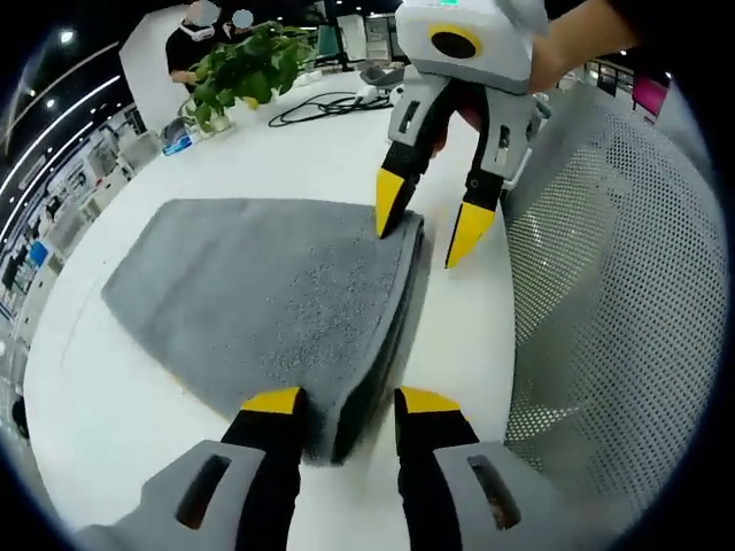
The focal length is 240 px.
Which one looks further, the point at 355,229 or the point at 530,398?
the point at 355,229

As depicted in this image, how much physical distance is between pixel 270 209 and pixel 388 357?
17.2cm

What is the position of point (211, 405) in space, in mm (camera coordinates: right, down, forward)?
(-90, 76, 113)

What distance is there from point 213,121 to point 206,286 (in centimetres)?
63.6

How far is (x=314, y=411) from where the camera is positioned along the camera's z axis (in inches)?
4.27

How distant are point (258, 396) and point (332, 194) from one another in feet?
0.67

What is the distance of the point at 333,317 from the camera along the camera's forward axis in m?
0.14

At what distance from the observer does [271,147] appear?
36.5 centimetres

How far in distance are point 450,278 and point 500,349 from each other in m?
0.06

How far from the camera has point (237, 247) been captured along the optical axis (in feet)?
0.62

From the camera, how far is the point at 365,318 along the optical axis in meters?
0.14

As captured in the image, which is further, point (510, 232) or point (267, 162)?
point (267, 162)

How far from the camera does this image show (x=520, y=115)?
3.77 inches

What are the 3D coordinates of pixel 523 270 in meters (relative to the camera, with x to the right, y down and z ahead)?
(0.126, -0.007, 0.158)

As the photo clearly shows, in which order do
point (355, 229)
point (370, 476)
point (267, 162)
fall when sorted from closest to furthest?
point (370, 476), point (355, 229), point (267, 162)

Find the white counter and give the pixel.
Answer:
(103, 425)

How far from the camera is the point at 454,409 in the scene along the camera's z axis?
0.09m

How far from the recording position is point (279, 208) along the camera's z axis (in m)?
0.21
